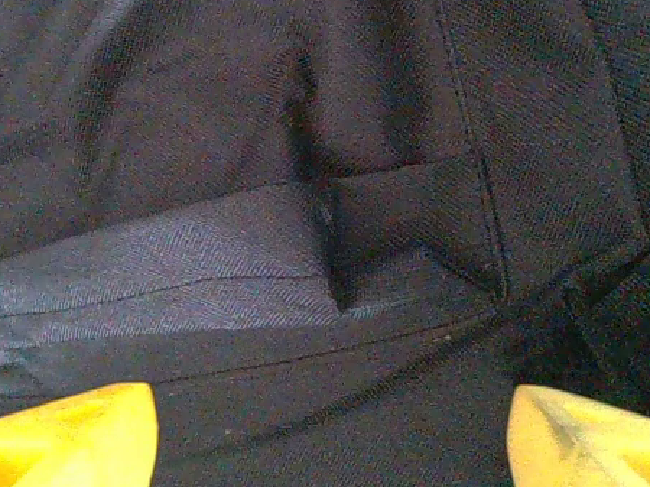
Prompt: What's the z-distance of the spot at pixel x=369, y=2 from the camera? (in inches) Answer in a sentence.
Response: The distance from the camera to the spot at pixel x=369, y=2 comes out to 6.2 in.

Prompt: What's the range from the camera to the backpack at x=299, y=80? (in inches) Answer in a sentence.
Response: The backpack at x=299, y=80 has a depth from the camera of 6.7 in.

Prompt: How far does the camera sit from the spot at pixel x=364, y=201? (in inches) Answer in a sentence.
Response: The distance between the lens and the spot at pixel x=364, y=201 is 6.3 in.

